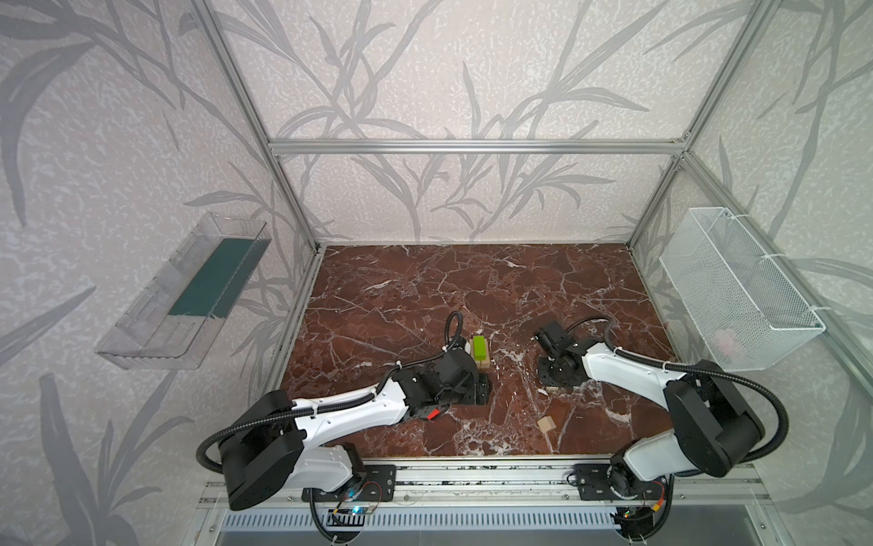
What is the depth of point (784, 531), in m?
0.70
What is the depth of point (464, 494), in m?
0.74
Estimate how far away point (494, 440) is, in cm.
81.3
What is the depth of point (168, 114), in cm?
66.2
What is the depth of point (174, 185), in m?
0.67
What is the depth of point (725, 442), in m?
0.44
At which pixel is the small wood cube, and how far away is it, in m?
(546, 424), 0.829 m
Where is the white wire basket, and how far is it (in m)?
(759, 326), 0.613 m
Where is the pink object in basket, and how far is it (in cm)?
(723, 339), 76.4 cm
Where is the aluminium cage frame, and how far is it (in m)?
(860, 365), 0.544 m
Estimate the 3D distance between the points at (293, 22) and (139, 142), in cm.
41.8
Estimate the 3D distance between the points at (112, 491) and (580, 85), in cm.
126.7
